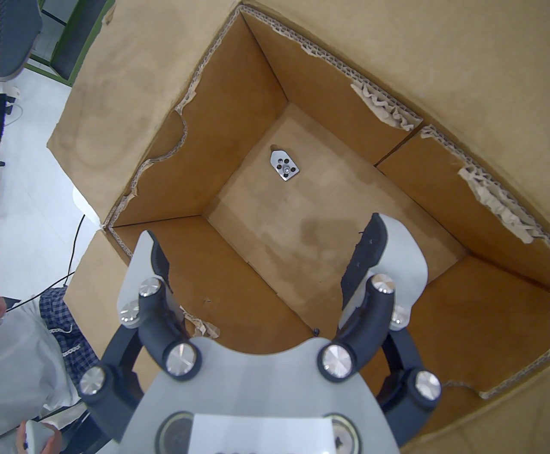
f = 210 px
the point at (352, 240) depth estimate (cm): 26.6
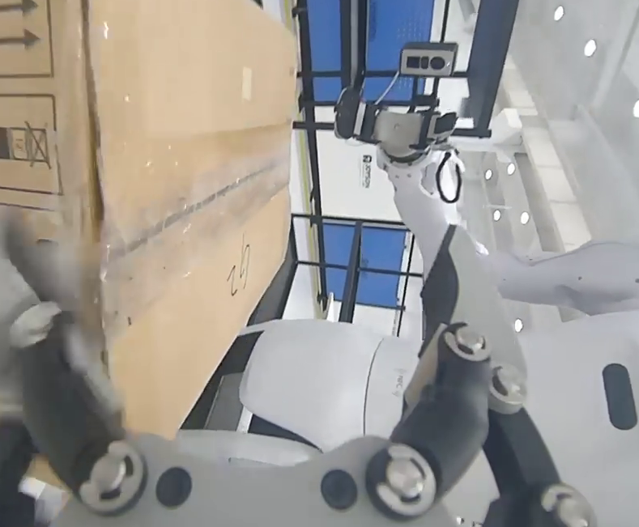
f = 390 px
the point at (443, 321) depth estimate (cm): 10.1
